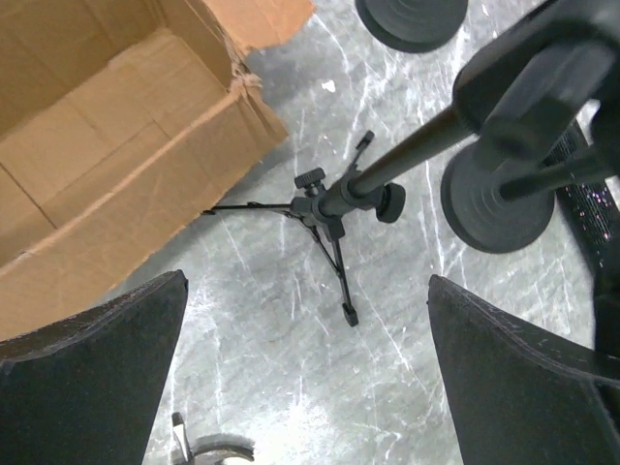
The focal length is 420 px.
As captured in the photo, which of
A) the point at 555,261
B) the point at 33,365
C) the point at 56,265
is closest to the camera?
the point at 33,365

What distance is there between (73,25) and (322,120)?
0.203m

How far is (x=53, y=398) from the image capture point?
7.8cm

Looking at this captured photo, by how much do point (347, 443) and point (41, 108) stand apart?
0.381m

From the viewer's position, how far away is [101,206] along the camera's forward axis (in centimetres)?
22.5

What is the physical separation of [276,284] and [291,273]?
0.016m

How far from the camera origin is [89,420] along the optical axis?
0.295ft

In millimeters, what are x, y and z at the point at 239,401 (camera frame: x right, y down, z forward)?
(-59, 142, 352)

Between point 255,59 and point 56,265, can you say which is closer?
point 56,265

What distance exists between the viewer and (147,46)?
1.201 feet

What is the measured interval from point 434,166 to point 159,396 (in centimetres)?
32.8

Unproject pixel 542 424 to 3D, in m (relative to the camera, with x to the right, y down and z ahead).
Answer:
(0.041, 0.034, 0.071)

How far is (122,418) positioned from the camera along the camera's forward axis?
0.104 meters

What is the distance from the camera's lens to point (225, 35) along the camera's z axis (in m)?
0.239

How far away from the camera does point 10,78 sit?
1.000ft

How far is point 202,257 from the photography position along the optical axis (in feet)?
1.178

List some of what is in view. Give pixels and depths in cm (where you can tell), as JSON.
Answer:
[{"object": "cardboard box", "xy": [59, 165], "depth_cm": 35.1}, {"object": "tripod stand", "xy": [340, 199]}]

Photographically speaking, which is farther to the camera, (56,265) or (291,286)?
(291,286)
